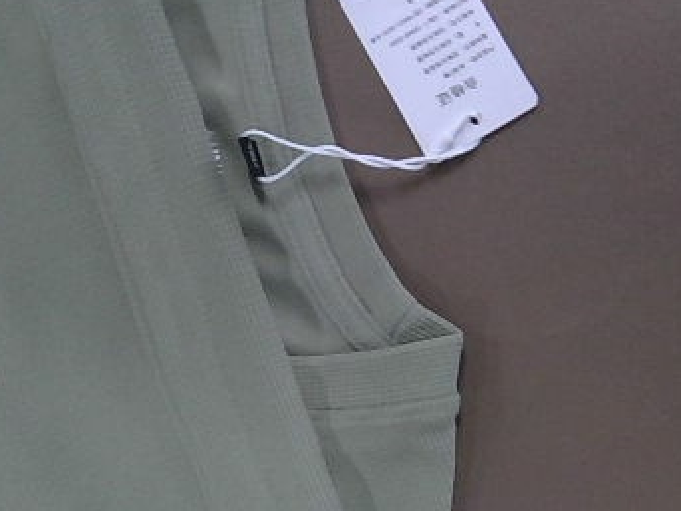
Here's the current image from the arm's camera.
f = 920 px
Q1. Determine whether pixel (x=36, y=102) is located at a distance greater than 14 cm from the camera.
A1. yep

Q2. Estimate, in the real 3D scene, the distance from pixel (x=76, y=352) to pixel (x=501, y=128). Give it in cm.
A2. 16.8

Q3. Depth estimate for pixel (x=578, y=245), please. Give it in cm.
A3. 29.6

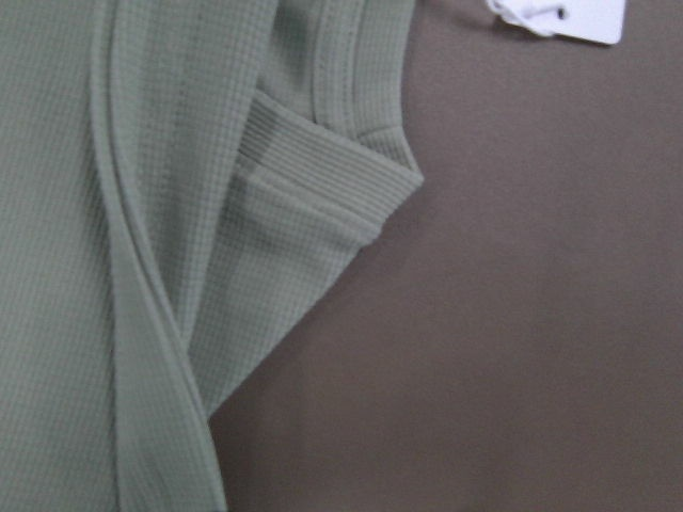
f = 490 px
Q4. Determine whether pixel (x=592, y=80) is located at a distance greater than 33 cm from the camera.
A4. nope

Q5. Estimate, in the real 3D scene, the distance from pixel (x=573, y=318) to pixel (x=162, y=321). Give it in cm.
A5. 12.9

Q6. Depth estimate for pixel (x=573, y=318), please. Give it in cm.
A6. 16.3

